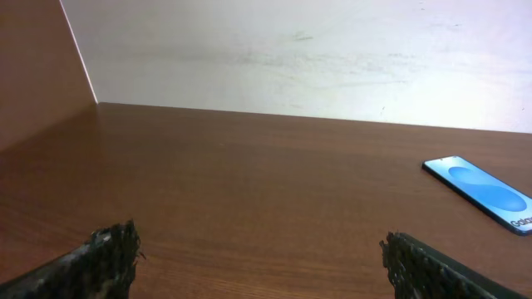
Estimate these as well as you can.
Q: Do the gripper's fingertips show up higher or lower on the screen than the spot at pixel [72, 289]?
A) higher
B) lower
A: A) higher
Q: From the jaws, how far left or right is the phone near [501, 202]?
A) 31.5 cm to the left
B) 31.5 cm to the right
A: B) 31.5 cm to the right
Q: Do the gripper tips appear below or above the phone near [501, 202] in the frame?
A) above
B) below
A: B) below
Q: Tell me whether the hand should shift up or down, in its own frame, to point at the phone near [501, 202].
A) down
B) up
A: A) down
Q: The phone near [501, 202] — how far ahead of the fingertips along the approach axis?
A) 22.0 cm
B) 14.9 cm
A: A) 22.0 cm
